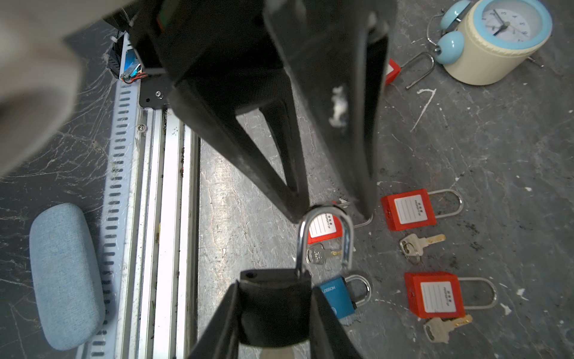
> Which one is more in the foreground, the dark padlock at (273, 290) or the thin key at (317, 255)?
the dark padlock
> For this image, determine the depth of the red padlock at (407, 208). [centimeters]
23 cm
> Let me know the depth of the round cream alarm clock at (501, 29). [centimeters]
24 cm
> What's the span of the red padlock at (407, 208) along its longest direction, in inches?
4 in
